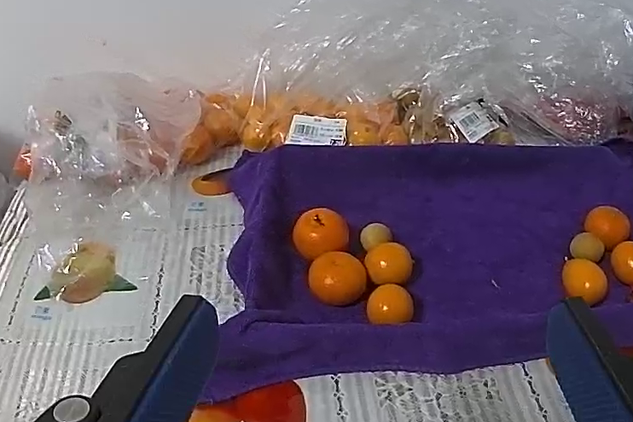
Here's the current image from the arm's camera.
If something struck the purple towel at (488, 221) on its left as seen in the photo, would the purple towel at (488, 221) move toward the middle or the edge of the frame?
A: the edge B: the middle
A
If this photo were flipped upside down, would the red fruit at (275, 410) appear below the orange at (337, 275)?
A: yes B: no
B
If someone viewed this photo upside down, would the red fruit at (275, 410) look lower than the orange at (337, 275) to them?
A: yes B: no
B
